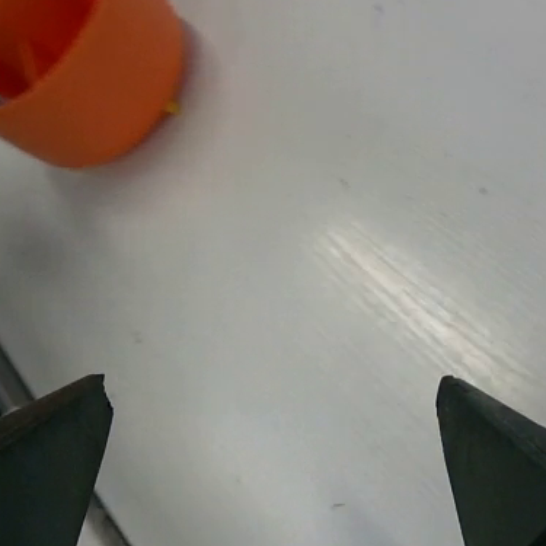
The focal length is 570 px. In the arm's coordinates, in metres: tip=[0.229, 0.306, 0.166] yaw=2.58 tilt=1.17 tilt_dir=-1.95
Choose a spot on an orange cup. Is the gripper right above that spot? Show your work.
Orange cup: at (82, 48)
Where the gripper would land: (405, 430)
Offset right in the image ≈ -0.145 m
Offset up in the image ≈ 0.202 m
Image right, in the arm's axes = (cos(yaw), sin(yaw)) = (cos(2.58), sin(2.58)) = (-0.846, 0.533)
Image up, in the arm's axes = (-sin(yaw), cos(yaw)) = (-0.533, -0.846)
Move = offset right × image right + offset up × image up = -0.145 × (-0.846, 0.533) + 0.202 × (-0.533, -0.846) = (0.015, -0.248) m
New position = tip + move = (0.229, 0.306) + (0.015, -0.248) = (0.244, 0.058) m
Distance to move = √(0.015² + (-0.248)²) = 0.248 m
Lined up (within 0.02 m)? 0.248 ≥ 0.02, so no
